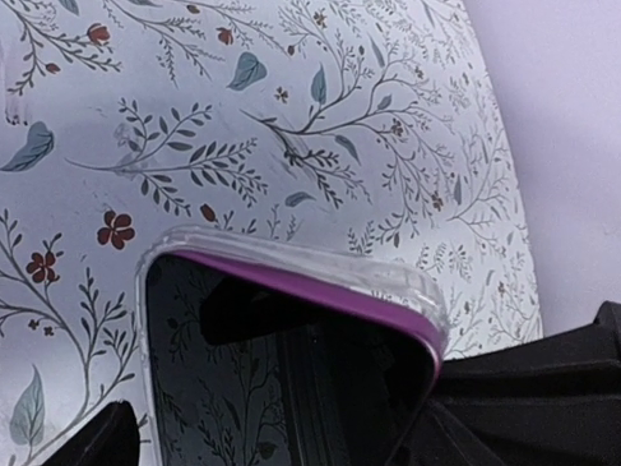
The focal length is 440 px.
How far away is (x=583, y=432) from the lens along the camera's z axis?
8.1 centimetres

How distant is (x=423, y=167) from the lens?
36.1 cm

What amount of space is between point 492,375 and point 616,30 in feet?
1.936

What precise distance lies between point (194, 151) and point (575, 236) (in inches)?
21.75

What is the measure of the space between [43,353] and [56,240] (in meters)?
0.045

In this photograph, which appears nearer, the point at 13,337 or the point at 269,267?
the point at 269,267

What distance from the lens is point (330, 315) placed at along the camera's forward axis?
3.36 inches

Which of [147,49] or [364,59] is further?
[364,59]

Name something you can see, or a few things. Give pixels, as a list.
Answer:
- black glossy screen [251, 416]

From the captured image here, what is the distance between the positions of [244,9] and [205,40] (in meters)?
0.042

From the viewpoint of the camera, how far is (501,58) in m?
0.569

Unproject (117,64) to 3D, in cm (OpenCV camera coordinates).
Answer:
(-8.9, -7.8, 17.8)

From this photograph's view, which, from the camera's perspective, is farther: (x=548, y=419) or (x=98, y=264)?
(x=98, y=264)

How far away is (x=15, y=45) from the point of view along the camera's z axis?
0.142 m

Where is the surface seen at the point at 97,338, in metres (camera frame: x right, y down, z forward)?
(-0.085, 0.044, 0.158)

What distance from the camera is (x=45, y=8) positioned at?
152 mm

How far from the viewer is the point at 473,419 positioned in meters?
0.096

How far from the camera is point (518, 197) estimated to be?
55.0 centimetres
